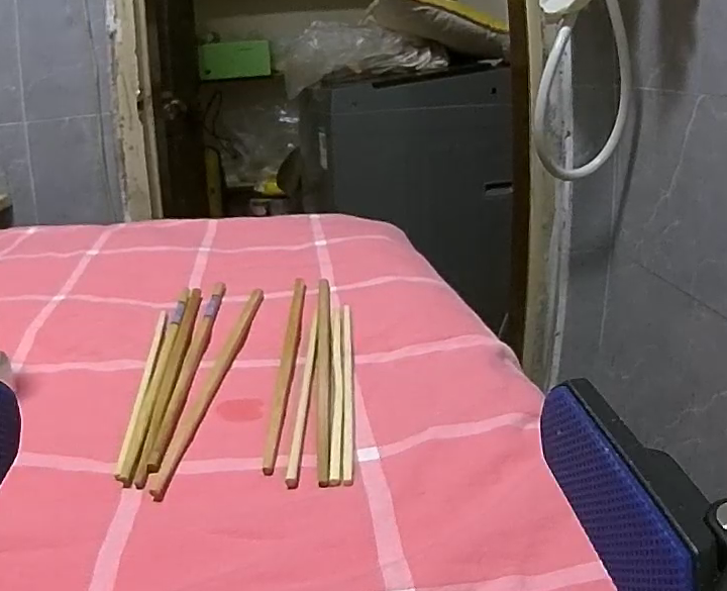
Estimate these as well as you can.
> Depth-wise, which is further back, pixel <648, 3> or pixel <451, 236>? Return JSON.
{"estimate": "pixel <451, 236>"}
> Depth-wise, which is further back, pixel <707, 260> or pixel <171, 15>? Return JSON.
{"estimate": "pixel <171, 15>"}
> Depth-wise, which is further back, pixel <250, 186> or pixel <4, 368>? Return JSON.
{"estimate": "pixel <250, 186>"}
> Range to pixel <591, 77>, in cm? Return JSON.
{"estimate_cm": 97.1}
> Please estimate how far pixel <250, 186> lies from pixel <648, 3>. Give it in cm. Return JSON.
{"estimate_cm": 158.6}
> Quick check: how far is pixel <591, 77> from pixel <451, 236>, in cm? Return JSON.
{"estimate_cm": 56.2}
> Judging from the image, how far is pixel <171, 15> from pixel <707, 260>, in cm? Return JSON.
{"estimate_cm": 146.1}
